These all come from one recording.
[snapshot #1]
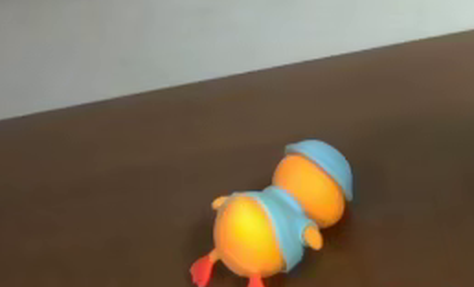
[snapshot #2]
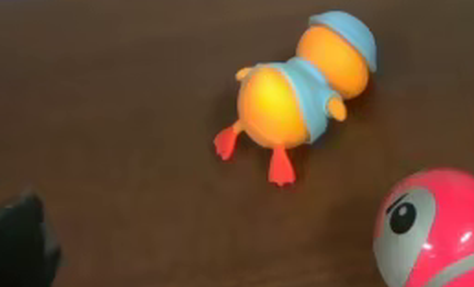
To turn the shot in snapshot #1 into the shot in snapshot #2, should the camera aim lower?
yes

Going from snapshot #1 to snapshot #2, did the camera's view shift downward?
yes

